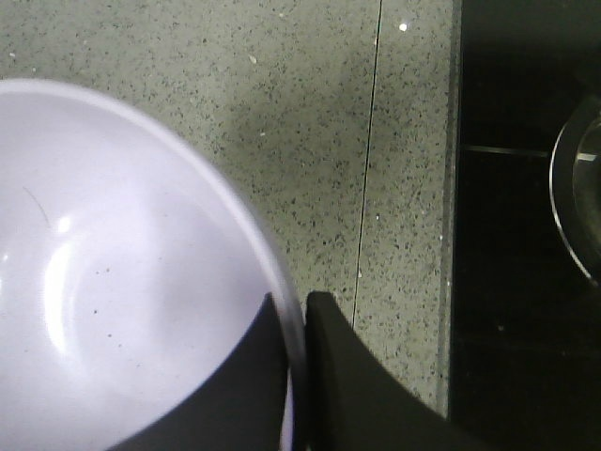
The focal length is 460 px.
the surface at [563, 99] vs the surface at [16, 97] closest ... the surface at [16, 97]
farther-by the surface at [434, 105] vs the surface at [357, 374] ... 256 millimetres
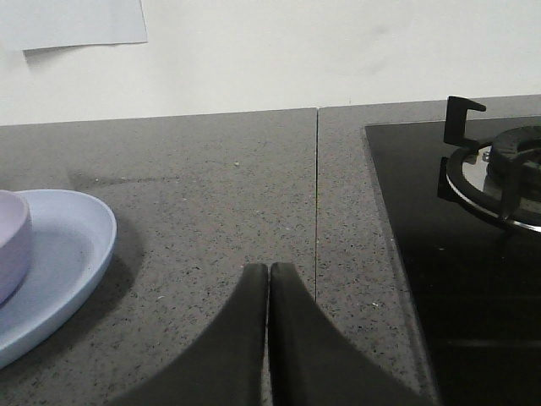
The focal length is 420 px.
the surface at [192, 290] vs the surface at [325, 17] closest ... the surface at [192, 290]
farther-by the surface at [266, 14] vs the surface at [450, 253] ... 292 millimetres
